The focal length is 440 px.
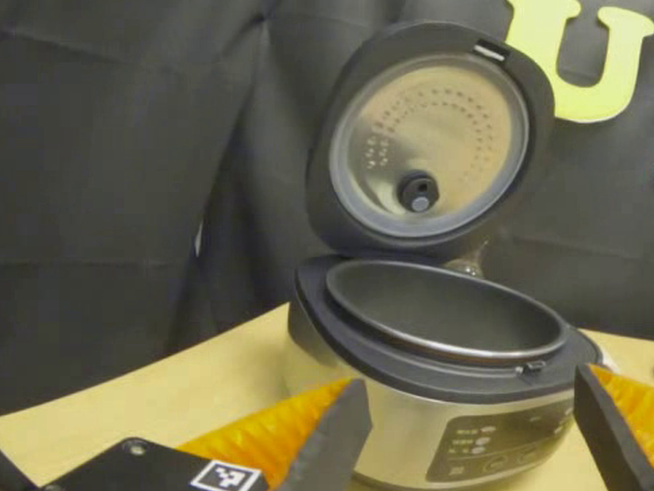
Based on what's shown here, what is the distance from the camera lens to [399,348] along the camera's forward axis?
0.939 feet

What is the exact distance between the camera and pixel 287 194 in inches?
36.39

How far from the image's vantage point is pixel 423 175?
17.18 inches

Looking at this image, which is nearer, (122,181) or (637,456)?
(637,456)

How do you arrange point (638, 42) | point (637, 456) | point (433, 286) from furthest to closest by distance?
point (638, 42) > point (433, 286) > point (637, 456)

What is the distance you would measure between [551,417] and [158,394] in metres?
0.383

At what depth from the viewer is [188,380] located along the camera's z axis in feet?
1.544

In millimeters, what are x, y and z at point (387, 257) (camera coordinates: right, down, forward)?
(63, 15, 460)

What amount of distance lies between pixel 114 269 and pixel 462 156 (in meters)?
0.638

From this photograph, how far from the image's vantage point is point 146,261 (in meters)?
0.783

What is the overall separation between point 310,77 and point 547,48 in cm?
53.3

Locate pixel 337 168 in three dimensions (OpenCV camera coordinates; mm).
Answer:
(8, -81, 398)

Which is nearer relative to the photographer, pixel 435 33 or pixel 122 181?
pixel 435 33

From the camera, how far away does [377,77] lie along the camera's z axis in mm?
344

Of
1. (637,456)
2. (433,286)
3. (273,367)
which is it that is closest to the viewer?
(637,456)

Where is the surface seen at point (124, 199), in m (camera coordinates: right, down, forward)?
(-0.370, -0.071, 0.714)

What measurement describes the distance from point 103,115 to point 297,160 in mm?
434

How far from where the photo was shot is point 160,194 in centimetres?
77.8

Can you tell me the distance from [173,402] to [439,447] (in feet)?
0.965

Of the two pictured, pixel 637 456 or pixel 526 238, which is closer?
pixel 637 456

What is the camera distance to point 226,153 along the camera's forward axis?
3.037 ft

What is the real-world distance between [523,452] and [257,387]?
12.31 inches

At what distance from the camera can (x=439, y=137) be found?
0.415 meters
